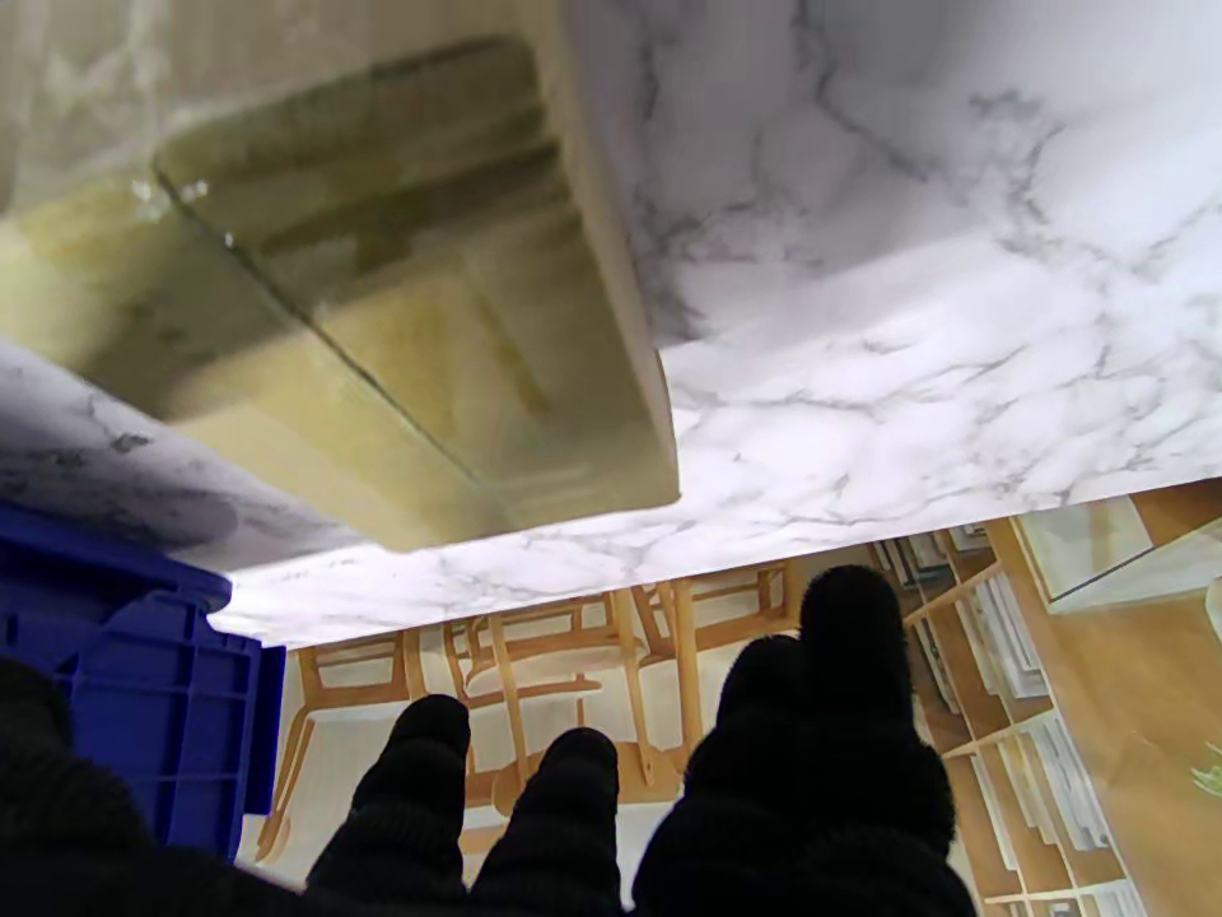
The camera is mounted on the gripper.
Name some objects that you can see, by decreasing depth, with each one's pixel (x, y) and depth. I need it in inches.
1. wooden chair: [405, 684], 29.1 in
2. wooden chair: [489, 665], 28.4 in
3. wooden chair: [769, 581], 26.8 in

